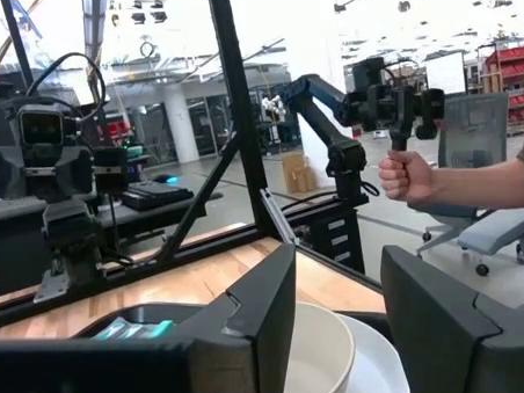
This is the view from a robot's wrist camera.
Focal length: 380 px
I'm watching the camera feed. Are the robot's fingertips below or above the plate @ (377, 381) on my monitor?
above
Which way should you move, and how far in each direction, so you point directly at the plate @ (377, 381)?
right: 2.2 inches and down: 8.9 inches
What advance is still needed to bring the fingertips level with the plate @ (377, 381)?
approximately 6.7 inches
